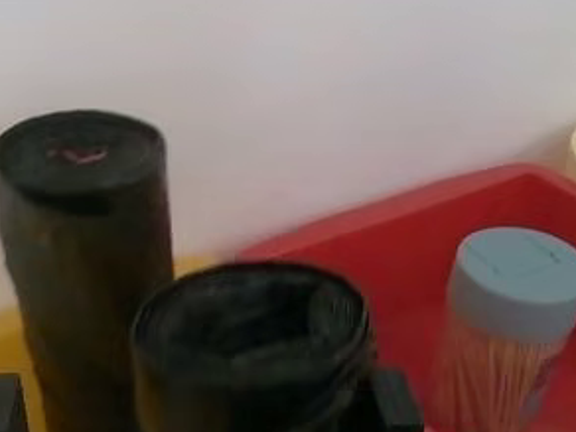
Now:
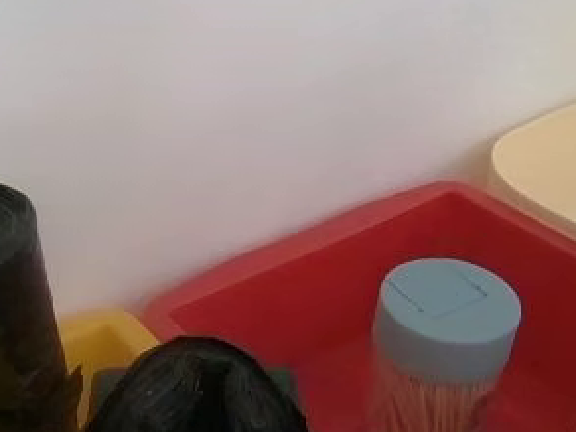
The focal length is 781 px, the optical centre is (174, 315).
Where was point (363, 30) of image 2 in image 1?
[456, 10]
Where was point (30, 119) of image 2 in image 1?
[146, 74]
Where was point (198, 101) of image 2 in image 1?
[296, 68]
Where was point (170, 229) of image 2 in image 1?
[261, 188]
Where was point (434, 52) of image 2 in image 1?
[522, 35]
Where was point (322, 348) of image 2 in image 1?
[394, 313]
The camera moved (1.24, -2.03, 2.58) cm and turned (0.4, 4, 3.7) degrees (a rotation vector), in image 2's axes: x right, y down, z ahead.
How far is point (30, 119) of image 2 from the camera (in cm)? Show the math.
Same point in image 1: (146, 74)
Lens distortion: small
Without the rotation = (146, 74) rotated by (-0.4, -4, -3.7) degrees = (76, 83)
Disparity in x = 76 - 30 = 46 px
Pixels from centre = 76 - 174 = -98 px
Depth = (focal length * move right - pixels from centre * move ahead) / disparity = (781 * 1.24 - (-98) * 2.58) / 46 = (968.44 - (-252.84)) / 46 = 1221.28 / 46 = 26.5 cm
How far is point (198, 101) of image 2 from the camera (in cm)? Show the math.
Same point in image 1: (296, 68)
Lens distortion: small
Without the rotation = (296, 68) rotated by (-0.4, -4, -3.7) degrees = (225, 70)
Disparity in y = 70 - 101 = -31 px
Pixels from centre = 70 - 315 = -245 px
Depth = (focal length * move down - pixels from centre * move ahead) / disparity = (781 * (-2.03) - (-245) * 2.58) / (-31) = (-1585.43 - (-632.1)) / (-31) = -953.33 / (-31) = 30.8 cm
